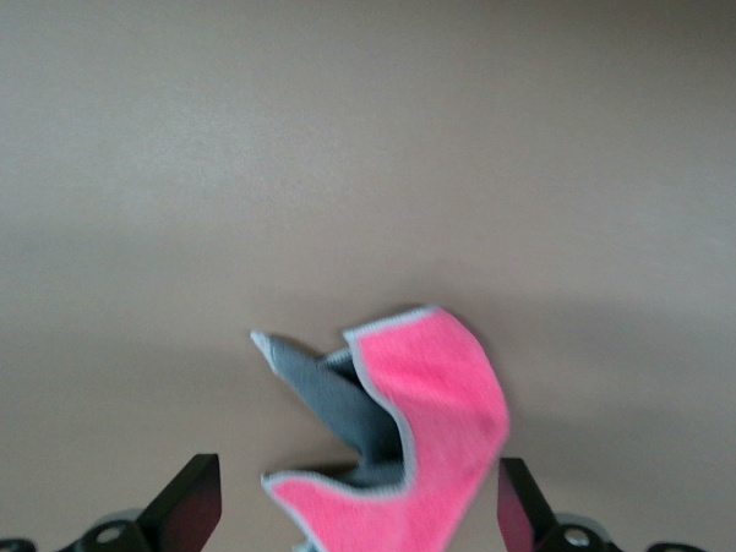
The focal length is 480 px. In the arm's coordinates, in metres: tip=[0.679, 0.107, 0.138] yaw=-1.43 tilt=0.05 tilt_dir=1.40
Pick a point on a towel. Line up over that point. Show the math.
Towel: at (412, 397)
Where the gripper would land: (383, 376)
Offset right in the picture ≈ 0.017 m
Offset up in the picture ≈ -0.011 m
Picture right, in the arm's axes = (cos(yaw), sin(yaw)) = (cos(-1.43), sin(-1.43)) = (0.140, -0.990)
Picture up, in the arm's axes = (-sin(yaw), cos(yaw)) = (0.990, 0.140)
Move = offset right × picture right + offset up × picture up = 0.017 × (0.140, -0.990) + (-0.011) × (0.990, 0.140) = (-0.009, -0.018) m
New position = tip + move = (0.679, 0.107) + (-0.009, -0.018) = (0.670, 0.089) m
Distance to move = √((-0.009)² + (-0.018)²) = 0.02012 m
Lined up before moving (within 0.02 m)? 0.02012 ≥ 0.02, so no
